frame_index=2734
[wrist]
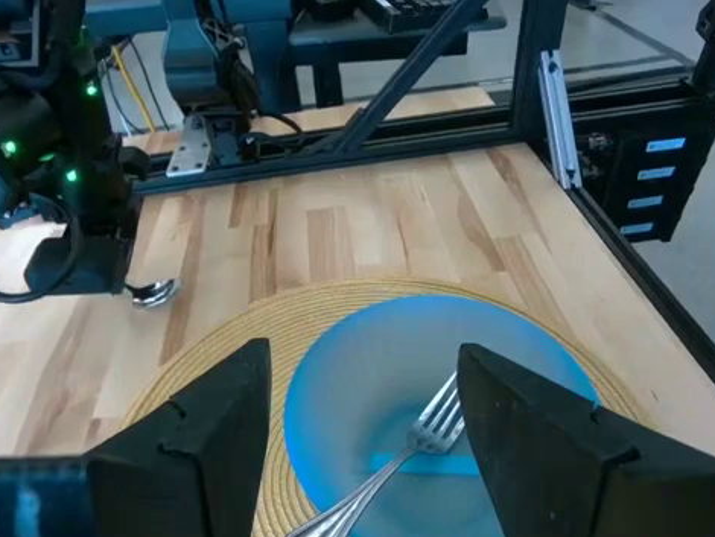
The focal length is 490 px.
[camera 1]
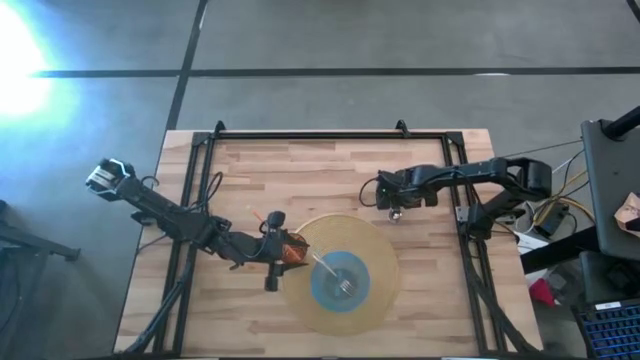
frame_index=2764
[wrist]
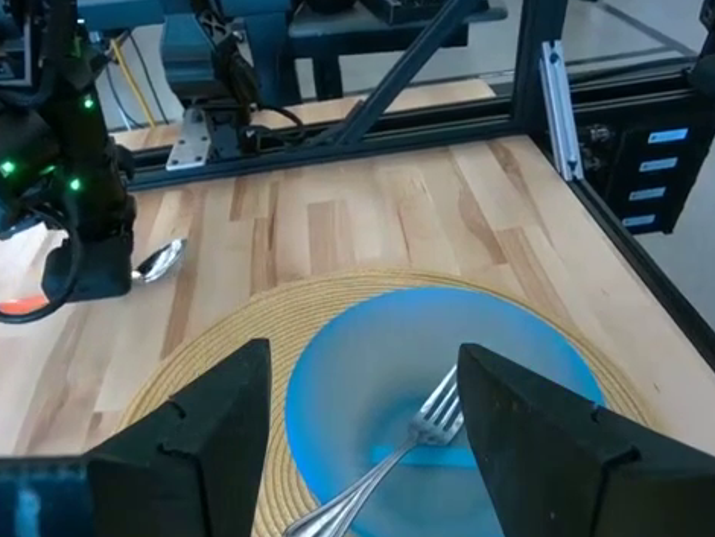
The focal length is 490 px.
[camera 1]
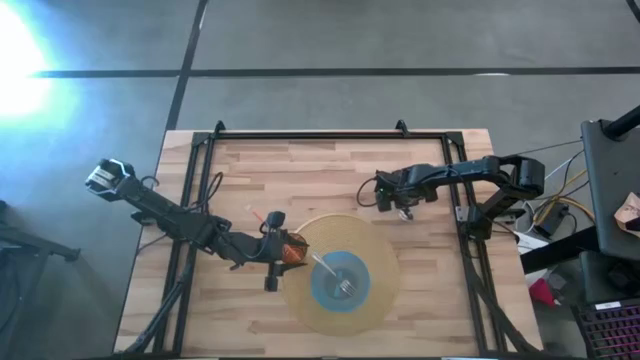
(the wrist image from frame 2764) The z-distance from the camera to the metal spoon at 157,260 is 50.2 centimetres.
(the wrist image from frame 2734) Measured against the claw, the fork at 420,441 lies right.
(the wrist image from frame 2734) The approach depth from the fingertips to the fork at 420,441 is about 17.1 centimetres.
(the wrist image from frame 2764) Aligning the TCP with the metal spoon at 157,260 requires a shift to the left.
